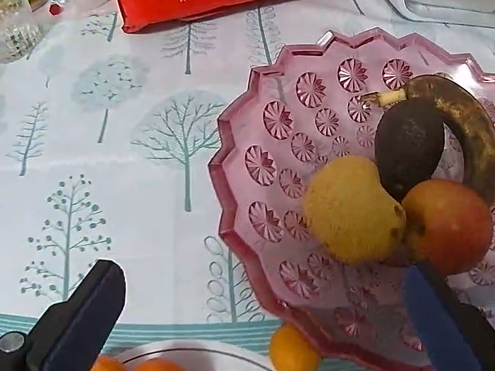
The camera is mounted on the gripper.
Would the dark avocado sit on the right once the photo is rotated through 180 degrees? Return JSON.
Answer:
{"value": "no"}
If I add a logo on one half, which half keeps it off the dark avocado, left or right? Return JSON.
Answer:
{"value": "left"}
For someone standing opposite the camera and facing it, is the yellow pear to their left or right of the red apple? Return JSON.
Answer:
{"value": "right"}
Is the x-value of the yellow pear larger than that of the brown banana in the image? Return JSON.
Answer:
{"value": "no"}
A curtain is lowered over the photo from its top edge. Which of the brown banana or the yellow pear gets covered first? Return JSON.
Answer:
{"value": "the brown banana"}
